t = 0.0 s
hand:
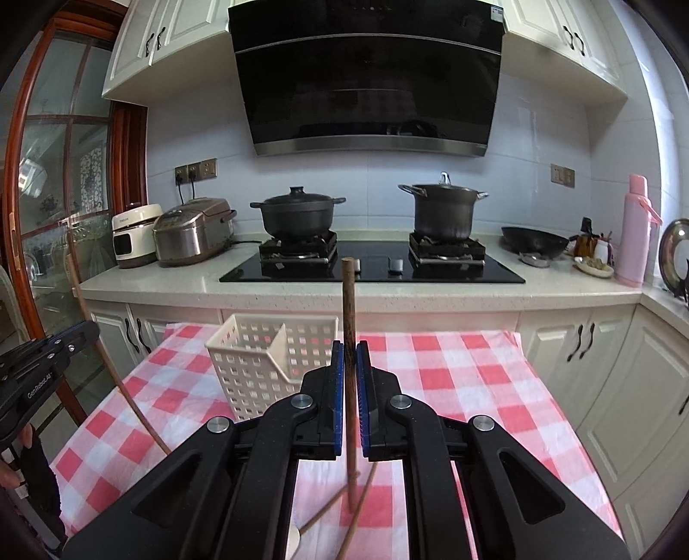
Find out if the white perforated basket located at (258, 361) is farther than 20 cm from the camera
yes

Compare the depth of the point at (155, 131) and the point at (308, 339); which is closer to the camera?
point at (308, 339)

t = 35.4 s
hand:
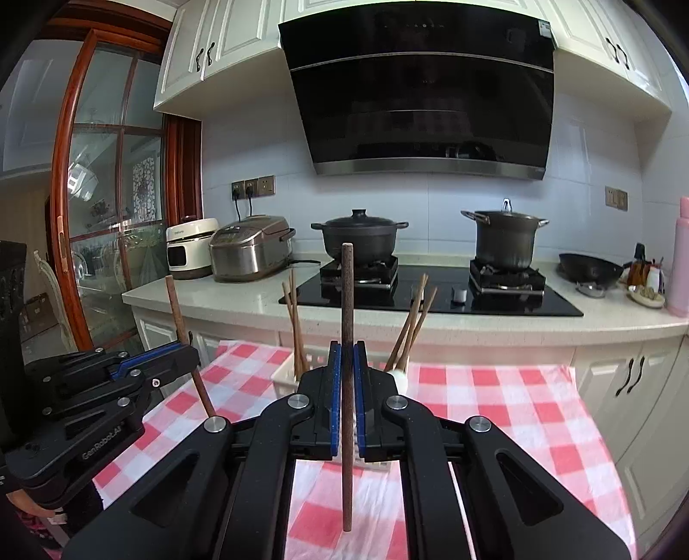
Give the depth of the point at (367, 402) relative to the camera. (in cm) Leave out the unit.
8.0

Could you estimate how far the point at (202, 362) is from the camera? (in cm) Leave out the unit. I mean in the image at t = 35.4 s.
78.3

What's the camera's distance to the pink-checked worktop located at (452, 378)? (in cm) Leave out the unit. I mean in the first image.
41.7

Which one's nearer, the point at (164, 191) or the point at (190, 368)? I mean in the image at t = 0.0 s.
point at (190, 368)

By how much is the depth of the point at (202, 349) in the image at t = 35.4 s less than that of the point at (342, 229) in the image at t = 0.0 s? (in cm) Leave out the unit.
34.3

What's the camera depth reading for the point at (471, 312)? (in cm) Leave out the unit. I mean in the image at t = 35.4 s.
55.4

